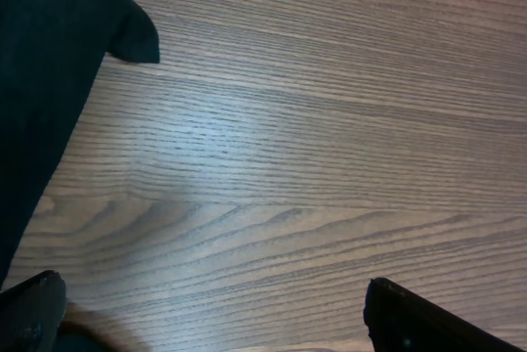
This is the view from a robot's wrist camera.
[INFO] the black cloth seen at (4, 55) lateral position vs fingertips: Left: 12.5 cm.
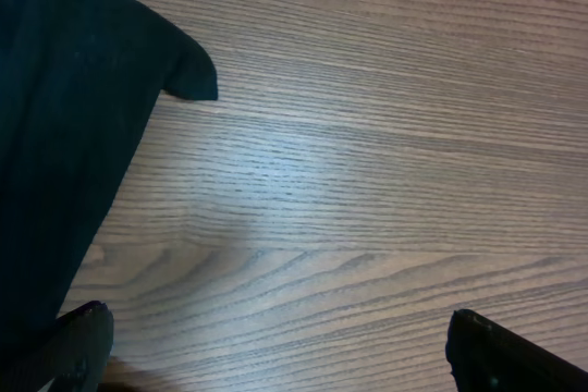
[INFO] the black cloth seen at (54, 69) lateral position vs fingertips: Left: 12.5 cm.
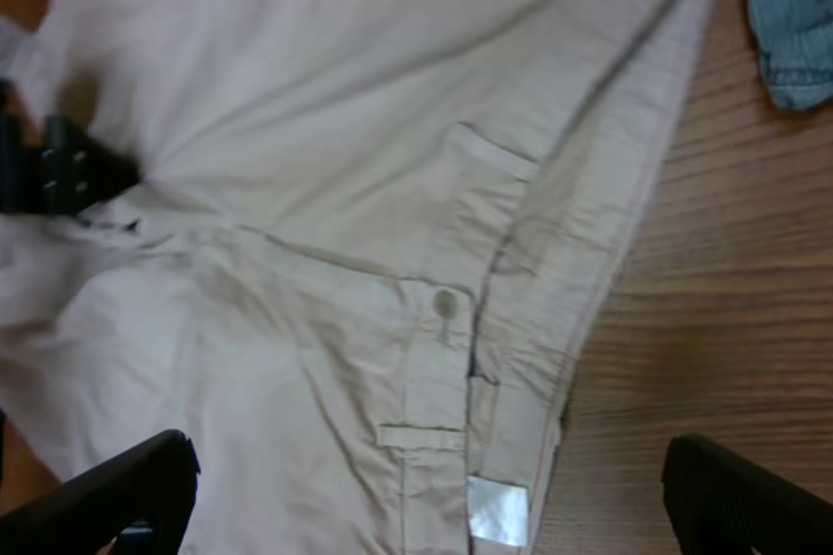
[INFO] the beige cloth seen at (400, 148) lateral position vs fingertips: Left: 2.1 cm.
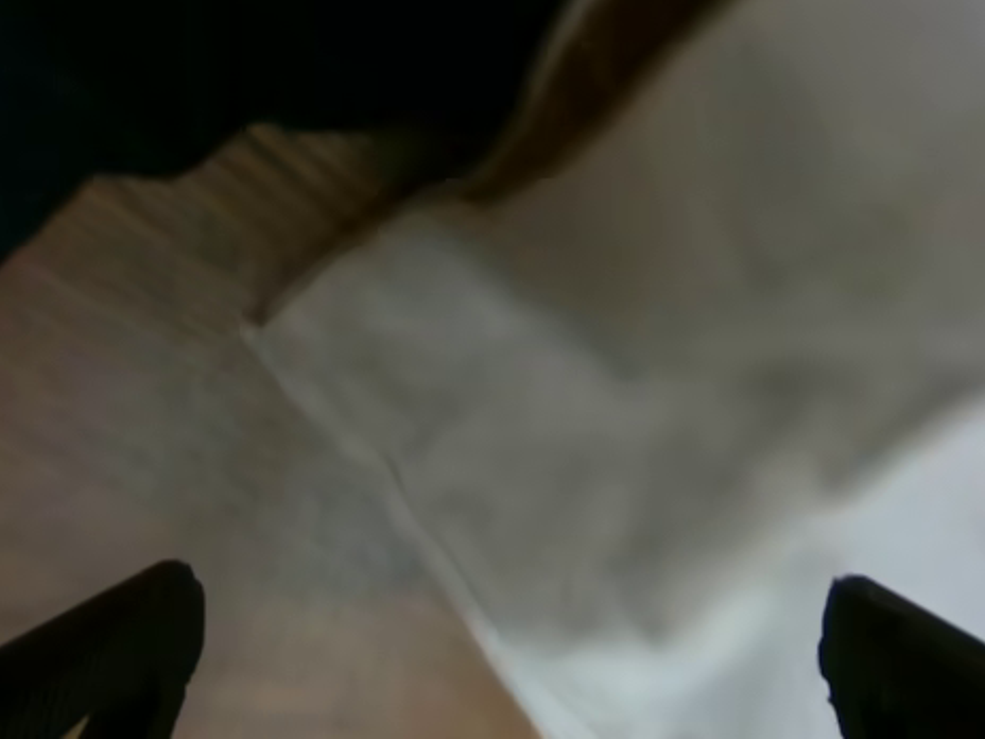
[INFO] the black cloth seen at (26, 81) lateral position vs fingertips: Left: 7.6 cm.
